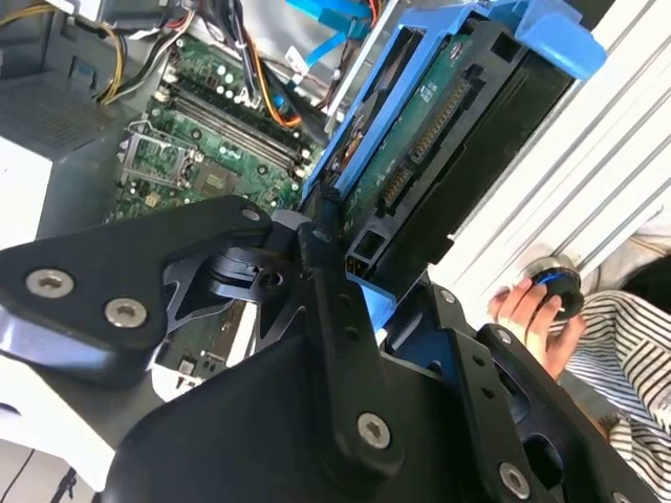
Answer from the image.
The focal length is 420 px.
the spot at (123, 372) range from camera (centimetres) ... 6.6
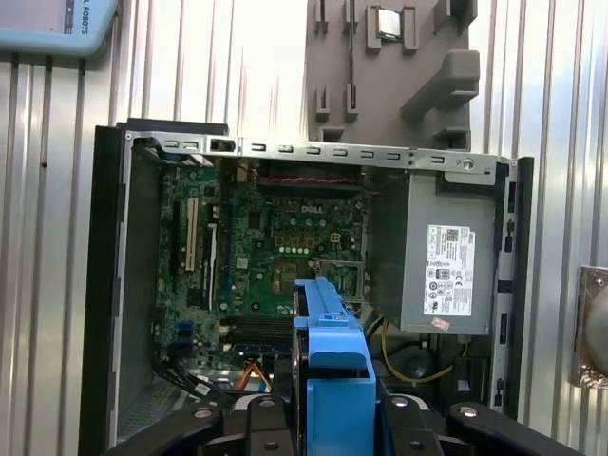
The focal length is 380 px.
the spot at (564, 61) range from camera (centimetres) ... 49.3
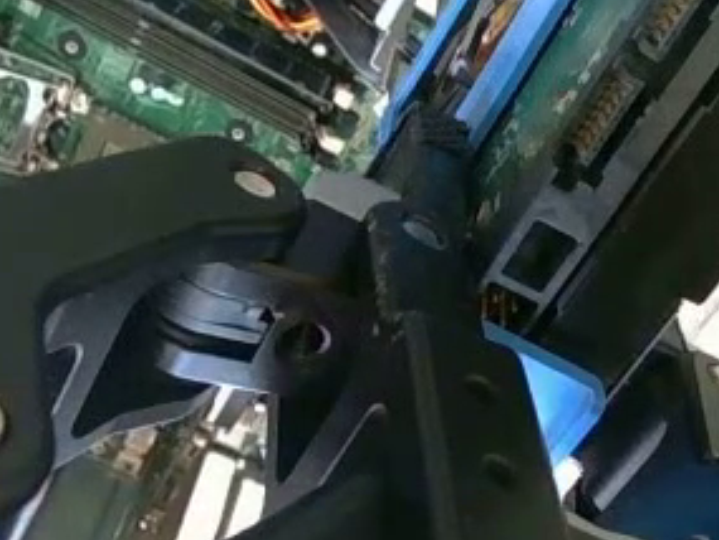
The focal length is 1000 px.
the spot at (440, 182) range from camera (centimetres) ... 14.0
